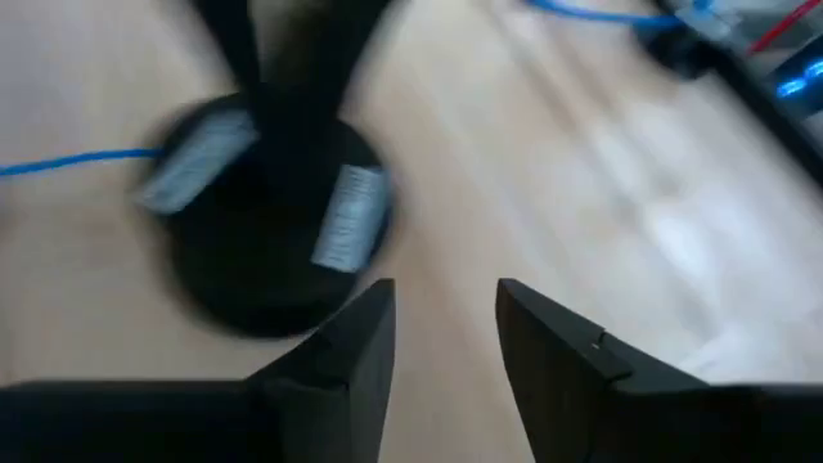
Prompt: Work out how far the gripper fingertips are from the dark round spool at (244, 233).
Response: 6.1cm

